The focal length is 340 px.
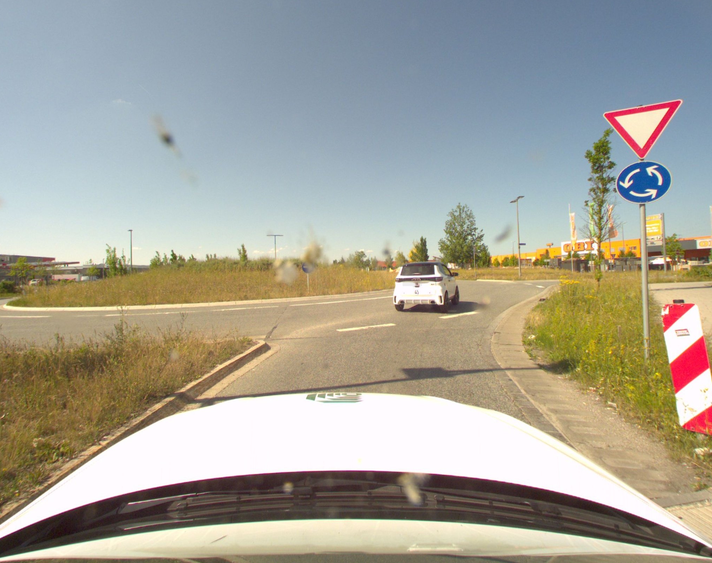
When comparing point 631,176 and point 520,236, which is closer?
point 631,176

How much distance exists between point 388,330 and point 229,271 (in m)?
14.3

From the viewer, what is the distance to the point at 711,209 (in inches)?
2144

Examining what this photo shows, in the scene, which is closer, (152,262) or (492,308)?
(492,308)

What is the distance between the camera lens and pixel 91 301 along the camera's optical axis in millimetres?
13418

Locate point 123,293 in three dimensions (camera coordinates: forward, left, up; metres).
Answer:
(15.12, 10.87, -0.57)

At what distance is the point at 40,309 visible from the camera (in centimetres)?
1308

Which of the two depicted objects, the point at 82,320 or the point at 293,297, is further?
the point at 293,297

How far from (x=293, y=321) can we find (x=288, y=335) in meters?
1.59

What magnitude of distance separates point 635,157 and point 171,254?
71.6 meters

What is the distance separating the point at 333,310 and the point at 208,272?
11.1 m

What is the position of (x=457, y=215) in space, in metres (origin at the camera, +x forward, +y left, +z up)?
(52.43, -15.27, 9.90)

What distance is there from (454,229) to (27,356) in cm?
5485

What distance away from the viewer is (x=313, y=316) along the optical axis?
378 inches

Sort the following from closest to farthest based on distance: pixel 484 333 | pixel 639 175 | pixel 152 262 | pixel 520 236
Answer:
pixel 639 175 < pixel 484 333 < pixel 520 236 < pixel 152 262

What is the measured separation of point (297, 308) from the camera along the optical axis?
11538 mm

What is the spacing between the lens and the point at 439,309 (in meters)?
9.73

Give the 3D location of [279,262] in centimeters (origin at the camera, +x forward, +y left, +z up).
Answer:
(2191, 505, 127)

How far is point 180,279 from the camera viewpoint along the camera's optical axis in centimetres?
1717

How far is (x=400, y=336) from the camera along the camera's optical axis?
6948 mm

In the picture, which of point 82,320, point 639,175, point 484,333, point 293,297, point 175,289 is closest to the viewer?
point 639,175

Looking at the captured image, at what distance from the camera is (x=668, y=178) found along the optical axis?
502cm

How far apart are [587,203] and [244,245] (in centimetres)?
2113
